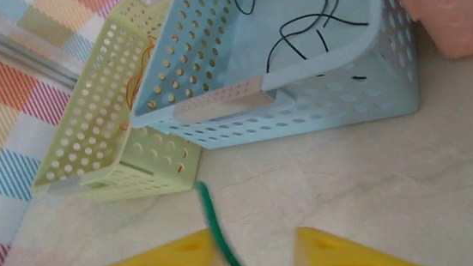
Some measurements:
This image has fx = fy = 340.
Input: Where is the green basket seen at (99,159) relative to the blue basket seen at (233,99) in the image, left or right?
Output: Left
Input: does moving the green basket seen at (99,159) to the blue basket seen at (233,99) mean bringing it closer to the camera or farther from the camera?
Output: Closer
